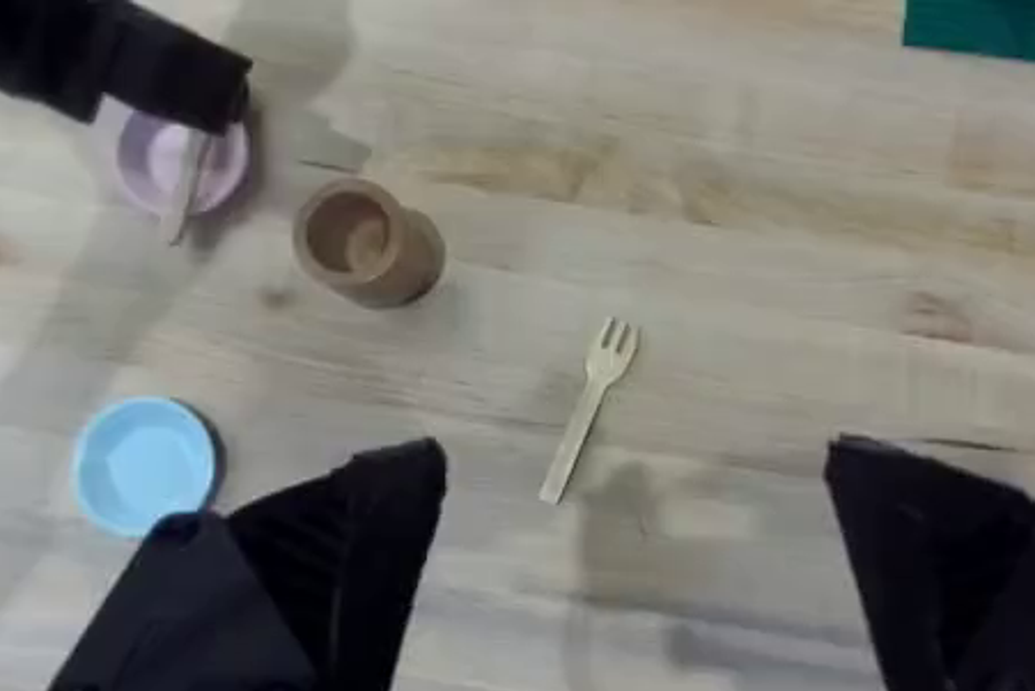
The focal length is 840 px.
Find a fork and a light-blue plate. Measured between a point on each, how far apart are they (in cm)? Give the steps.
Fork: pixel (611, 352), depth ≈ 48.0 cm
Light-blue plate: pixel (148, 446), depth ≈ 47.8 cm
Gap in the image plane ≈ 26.9 cm
Depth gap = 48.0 - 47.8 = 0.2 cm
Total distance = √(gap in the image plane² + depth gap²) = √(26.9² + 0.2²) = 26.9 cm
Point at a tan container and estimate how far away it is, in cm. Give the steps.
Position in the image: (368, 242)
Opposite edges: (304, 208), (435, 283)
Apparent size = √((435 - 304)² + (283 - 208)²) = 151 px
True size ≈ 8.0 cm
Depth = focal length · true size / apparent size = 840 · 8.0 / 151 = 44.5 cm
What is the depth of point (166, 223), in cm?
47.6
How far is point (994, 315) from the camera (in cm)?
48.4
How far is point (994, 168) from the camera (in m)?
0.494
